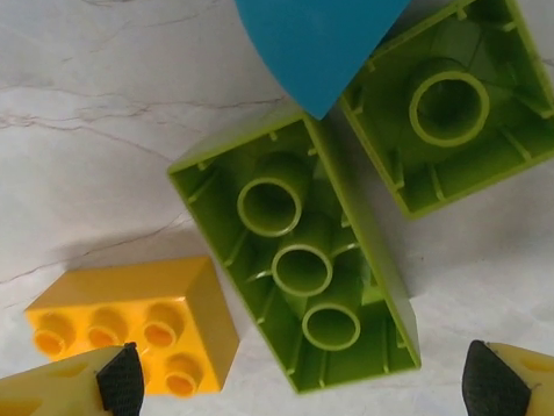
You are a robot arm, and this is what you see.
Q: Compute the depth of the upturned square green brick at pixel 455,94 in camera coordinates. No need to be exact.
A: 0.09m.
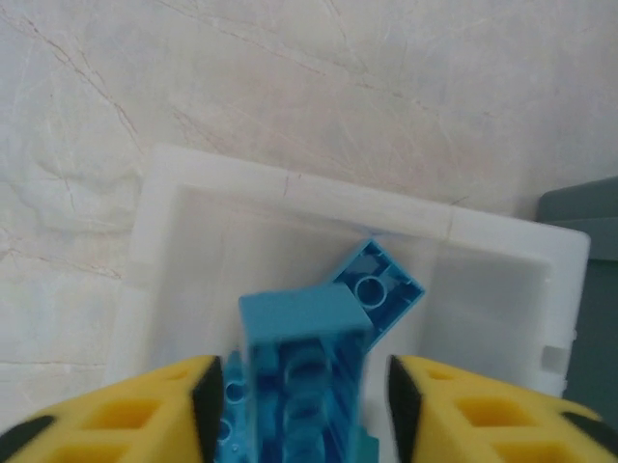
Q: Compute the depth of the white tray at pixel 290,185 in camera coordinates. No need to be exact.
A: 0.10m.
